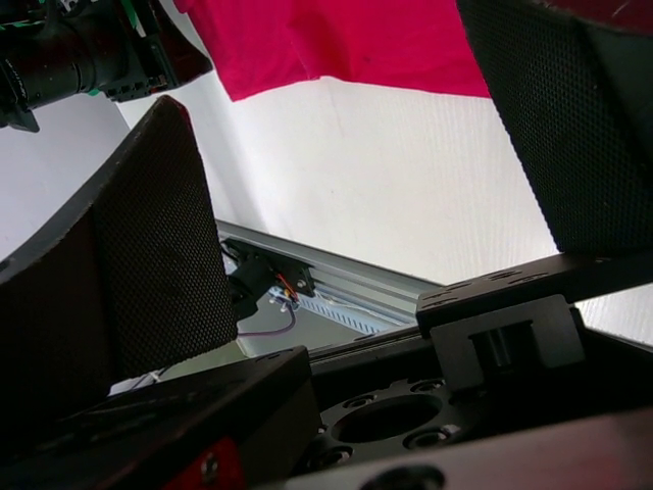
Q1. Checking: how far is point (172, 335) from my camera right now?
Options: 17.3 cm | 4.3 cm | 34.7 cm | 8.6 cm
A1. 8.6 cm

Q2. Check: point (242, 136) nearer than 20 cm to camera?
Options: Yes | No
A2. No

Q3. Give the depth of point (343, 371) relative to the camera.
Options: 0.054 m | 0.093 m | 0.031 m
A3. 0.093 m

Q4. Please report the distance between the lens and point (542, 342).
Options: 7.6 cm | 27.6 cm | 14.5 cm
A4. 7.6 cm

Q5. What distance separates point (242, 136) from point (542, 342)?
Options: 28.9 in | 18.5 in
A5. 18.5 in

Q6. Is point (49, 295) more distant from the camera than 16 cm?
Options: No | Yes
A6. No

